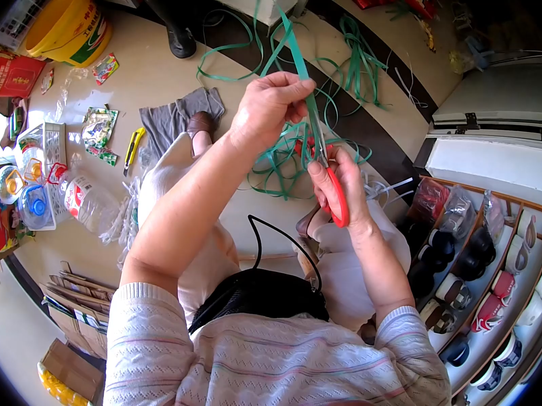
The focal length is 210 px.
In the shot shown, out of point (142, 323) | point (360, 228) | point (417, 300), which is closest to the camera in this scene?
point (142, 323)

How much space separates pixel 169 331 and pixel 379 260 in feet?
0.951

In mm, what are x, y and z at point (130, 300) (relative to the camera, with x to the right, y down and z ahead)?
(-140, 100, 158)

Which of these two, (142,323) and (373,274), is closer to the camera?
(142,323)

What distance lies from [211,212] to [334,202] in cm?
15.0

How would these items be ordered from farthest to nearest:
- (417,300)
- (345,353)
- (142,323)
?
(417,300)
(345,353)
(142,323)

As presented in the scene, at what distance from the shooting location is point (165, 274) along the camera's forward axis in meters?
0.216

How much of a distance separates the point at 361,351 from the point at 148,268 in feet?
0.893

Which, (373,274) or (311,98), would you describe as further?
(373,274)

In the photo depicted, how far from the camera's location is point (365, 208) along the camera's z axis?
26.3 centimetres

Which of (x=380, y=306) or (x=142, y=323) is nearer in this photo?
(x=142, y=323)

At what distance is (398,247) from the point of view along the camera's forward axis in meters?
0.359

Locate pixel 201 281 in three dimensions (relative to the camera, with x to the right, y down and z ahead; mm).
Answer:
(-113, 128, 309)

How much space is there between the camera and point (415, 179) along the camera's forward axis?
83.0 cm

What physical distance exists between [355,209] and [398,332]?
0.197 metres

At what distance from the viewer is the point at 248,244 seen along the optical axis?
2.606ft

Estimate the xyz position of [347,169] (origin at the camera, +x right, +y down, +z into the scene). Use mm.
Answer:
(103, -44, 264)

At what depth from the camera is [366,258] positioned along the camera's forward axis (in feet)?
0.957

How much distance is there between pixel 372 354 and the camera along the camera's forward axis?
17.7cm

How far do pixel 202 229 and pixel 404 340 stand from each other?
0.306 metres

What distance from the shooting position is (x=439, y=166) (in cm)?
66.8

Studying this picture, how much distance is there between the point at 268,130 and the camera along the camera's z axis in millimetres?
222

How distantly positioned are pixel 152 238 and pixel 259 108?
0.607 ft
